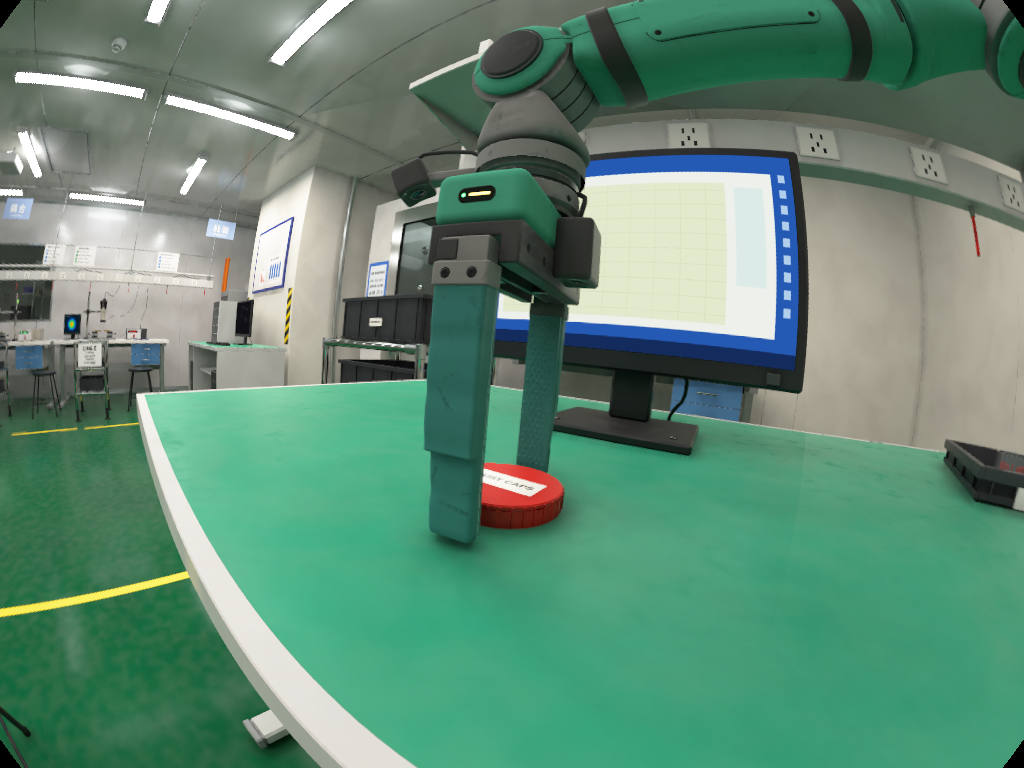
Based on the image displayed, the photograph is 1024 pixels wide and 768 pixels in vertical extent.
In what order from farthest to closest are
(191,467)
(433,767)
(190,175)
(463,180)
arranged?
(190,175), (191,467), (463,180), (433,767)

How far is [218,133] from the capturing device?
1.99 meters

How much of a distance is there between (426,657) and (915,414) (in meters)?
3.23

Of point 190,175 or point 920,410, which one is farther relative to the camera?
point 190,175

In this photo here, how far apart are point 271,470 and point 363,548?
12.5 centimetres

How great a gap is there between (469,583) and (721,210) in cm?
48.4

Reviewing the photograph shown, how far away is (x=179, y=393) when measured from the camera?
41.6 cm

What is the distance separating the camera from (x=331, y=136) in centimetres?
244.2

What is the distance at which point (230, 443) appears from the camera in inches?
10.29

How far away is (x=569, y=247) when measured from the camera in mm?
191

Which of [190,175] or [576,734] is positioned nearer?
[576,734]

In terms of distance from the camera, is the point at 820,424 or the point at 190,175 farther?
the point at 190,175

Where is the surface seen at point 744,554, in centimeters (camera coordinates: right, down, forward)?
(12.7, 9.3, 16.4)

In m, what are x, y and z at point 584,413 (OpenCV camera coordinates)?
(0.105, 0.043, 0.537)

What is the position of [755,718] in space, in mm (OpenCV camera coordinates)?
(72, 98, 62)

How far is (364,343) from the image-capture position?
1209 millimetres

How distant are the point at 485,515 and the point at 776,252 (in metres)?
0.44

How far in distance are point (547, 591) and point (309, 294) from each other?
3.81 meters

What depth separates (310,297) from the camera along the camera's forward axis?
325.5cm

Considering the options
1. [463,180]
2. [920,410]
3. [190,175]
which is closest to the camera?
[463,180]

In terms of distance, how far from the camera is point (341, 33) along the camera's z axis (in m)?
1.27

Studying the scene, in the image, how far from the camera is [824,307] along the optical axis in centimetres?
193.2

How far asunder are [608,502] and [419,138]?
328.9 cm
